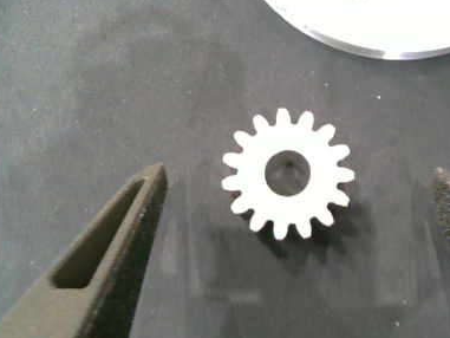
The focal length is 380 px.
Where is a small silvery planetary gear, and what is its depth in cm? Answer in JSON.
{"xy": [284, 145], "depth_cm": 12.5}
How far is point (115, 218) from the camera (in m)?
0.10
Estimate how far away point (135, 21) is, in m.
0.15
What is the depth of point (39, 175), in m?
0.15
